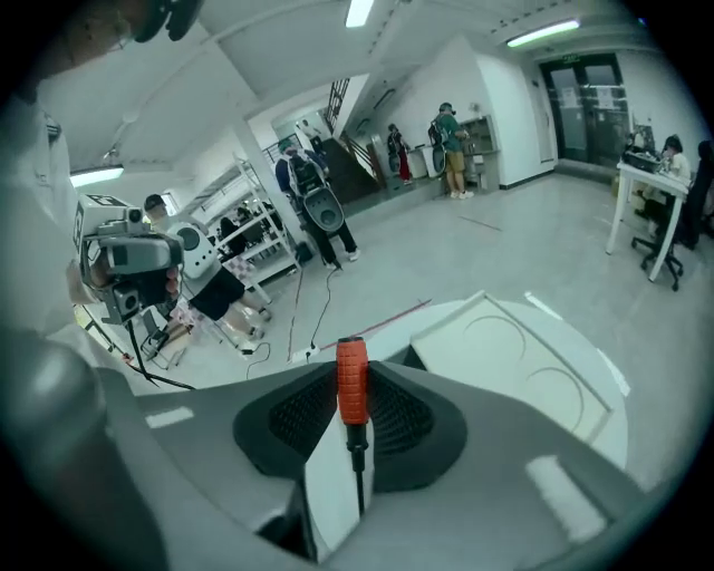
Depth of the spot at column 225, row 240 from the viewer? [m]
Maybe 2.208 m.
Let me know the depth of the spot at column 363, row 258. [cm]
Estimated at 209.4 cm.
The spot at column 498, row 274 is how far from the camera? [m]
1.087 m, roughly.
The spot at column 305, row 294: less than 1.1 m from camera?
No
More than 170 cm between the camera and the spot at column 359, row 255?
Yes
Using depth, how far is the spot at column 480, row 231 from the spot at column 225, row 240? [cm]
It comes to 345.8 cm.
